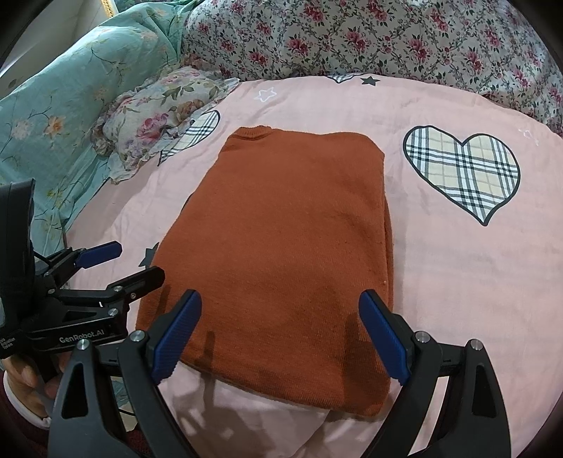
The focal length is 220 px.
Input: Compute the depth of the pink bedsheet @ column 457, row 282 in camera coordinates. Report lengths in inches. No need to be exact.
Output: 6
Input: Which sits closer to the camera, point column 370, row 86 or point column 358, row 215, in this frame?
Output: point column 358, row 215
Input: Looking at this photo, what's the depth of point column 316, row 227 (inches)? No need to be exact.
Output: 7
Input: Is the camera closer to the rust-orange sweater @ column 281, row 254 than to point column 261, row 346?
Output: Nope.
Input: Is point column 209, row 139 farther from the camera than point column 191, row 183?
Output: Yep.
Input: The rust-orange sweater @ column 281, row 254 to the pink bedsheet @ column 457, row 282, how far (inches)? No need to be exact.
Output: 7
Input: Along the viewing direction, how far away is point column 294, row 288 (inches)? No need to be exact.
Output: 6
